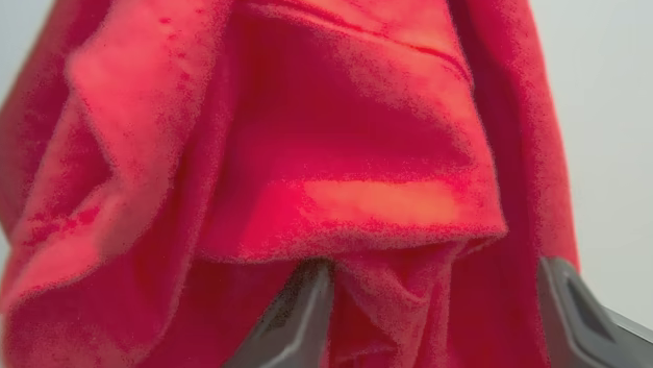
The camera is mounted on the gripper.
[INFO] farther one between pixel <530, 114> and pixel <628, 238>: pixel <628, 238>
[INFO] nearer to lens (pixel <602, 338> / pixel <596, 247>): pixel <602, 338>
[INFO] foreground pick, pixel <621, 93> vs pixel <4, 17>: pixel <4, 17>
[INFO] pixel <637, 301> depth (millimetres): 642
